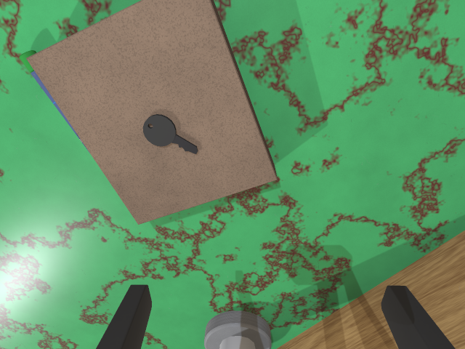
### How far in front of the end effector tip, along its axis, is the box @ <168, 81>? [mm] Reply in plain English.
About 143 millimeters along the axis.

### How far in front of the end effector tip, along its axis, is the key @ <165, 133>? [mm] Reply in plain English.
About 140 millimeters along the axis.

### How far in front of the end effector tip, along its axis, is pixel <30, 166>? [mm] Reply in plain English.
About 175 millimeters along the axis.

